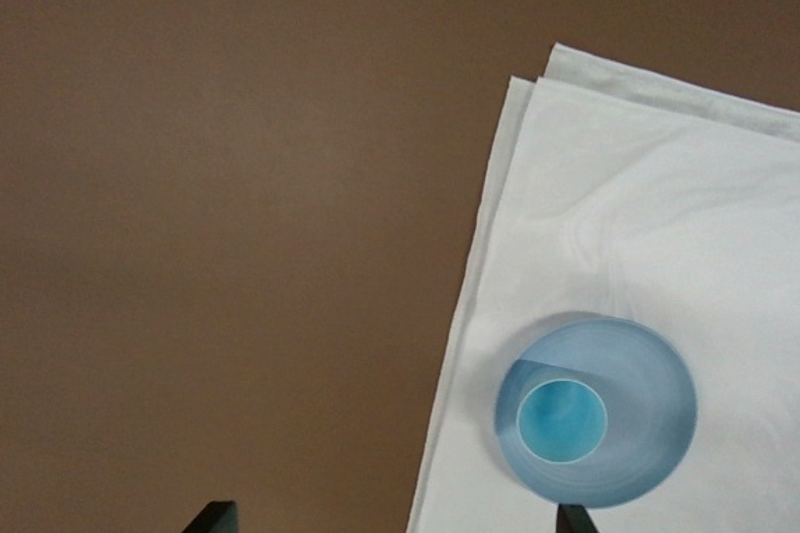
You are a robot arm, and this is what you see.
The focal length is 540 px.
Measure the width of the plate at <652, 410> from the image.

20.1 centimetres

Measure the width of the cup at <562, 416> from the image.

9.1 centimetres

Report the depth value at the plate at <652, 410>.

54.0 centimetres

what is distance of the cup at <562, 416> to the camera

54.5 centimetres

